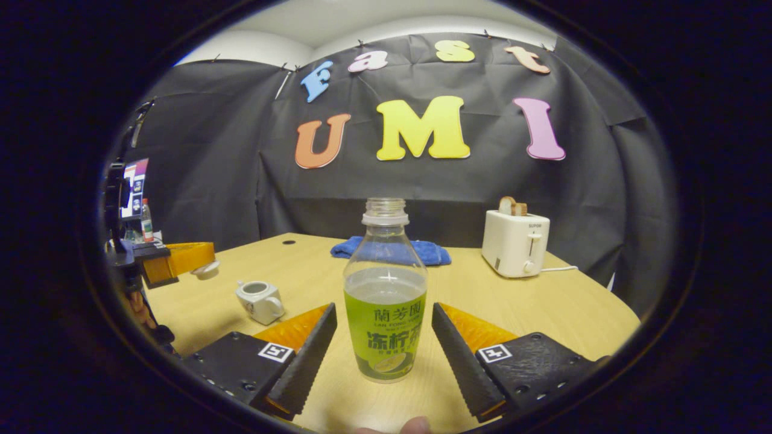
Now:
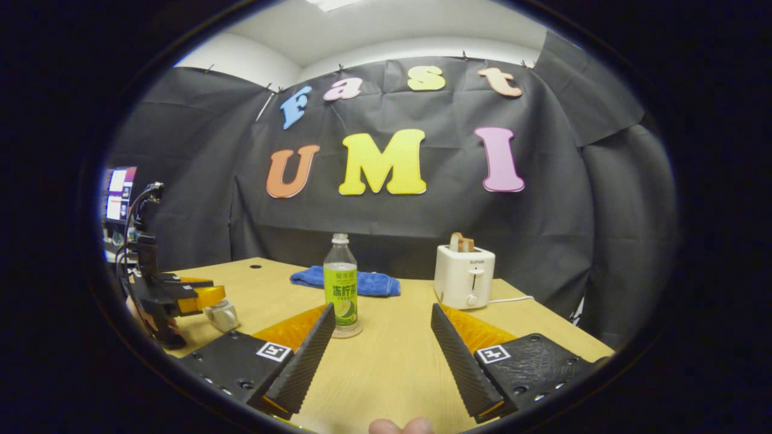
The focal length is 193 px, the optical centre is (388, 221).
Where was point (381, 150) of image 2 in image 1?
[419, 116]
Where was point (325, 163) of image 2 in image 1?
[358, 130]
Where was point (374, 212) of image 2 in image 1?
[416, 177]
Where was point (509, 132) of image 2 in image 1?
[545, 104]
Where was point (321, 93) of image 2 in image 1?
[344, 66]
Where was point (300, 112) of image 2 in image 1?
[324, 85]
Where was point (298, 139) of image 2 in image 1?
[325, 110]
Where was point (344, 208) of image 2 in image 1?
[383, 175]
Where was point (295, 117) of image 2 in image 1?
[319, 90]
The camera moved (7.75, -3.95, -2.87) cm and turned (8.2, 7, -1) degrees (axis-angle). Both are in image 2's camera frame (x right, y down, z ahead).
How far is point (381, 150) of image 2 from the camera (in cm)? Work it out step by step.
In image 1: (419, 116)
Lens distortion: too large to triangulate
Estimated depth ≈ 76.4 cm
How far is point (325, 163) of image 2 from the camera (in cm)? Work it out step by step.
In image 1: (358, 130)
Lens distortion: too large to triangulate
Estimated depth ≈ 83.4 cm
